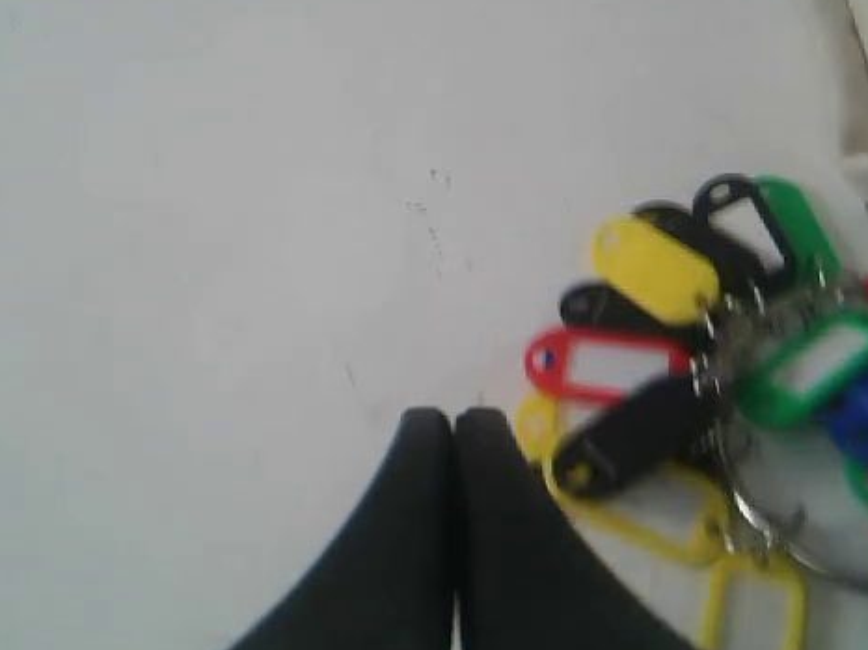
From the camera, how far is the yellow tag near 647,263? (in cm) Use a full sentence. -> The range from the camera to the yellow tag near 647,263 is 27.3 cm.
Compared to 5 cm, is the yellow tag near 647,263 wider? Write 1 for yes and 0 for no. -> 0
